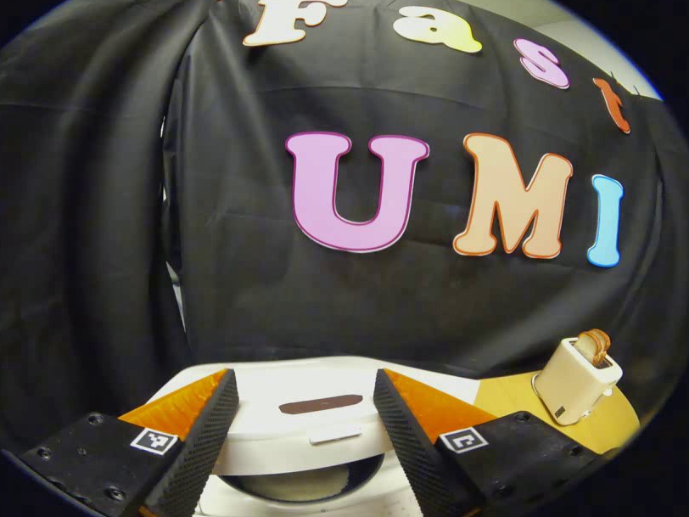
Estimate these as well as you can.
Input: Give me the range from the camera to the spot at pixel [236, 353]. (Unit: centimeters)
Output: ~64.7 cm.
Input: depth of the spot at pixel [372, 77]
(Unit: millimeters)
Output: ~489 mm.
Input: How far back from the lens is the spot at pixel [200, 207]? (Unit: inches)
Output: ~20.8 in.
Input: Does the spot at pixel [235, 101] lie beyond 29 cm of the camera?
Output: Yes.
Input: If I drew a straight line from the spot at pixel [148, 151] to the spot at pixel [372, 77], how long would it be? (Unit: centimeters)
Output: ~53.4 cm.
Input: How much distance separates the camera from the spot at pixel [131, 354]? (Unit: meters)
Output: ~0.430 m.
